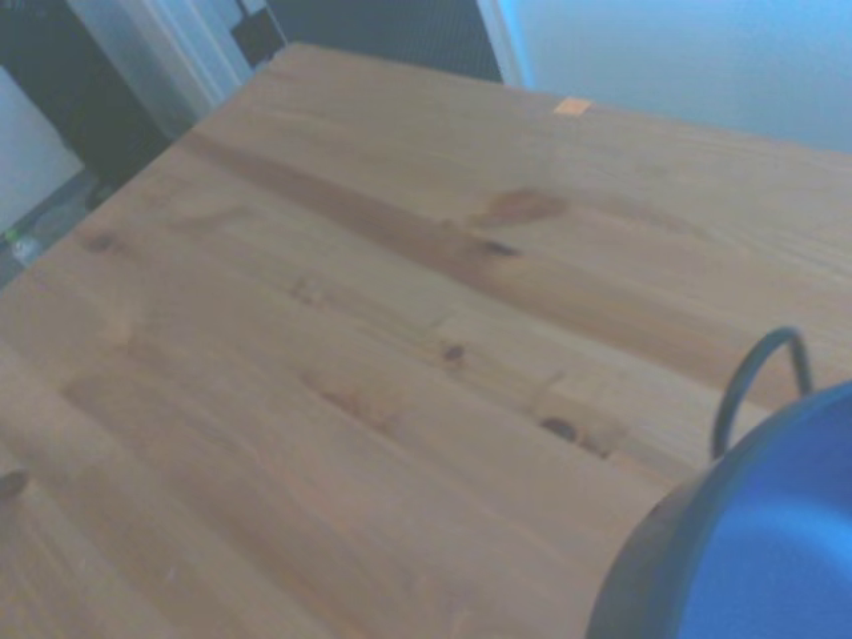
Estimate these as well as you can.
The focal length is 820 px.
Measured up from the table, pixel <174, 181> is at 0.0 in.
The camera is 12.8 in above the table.
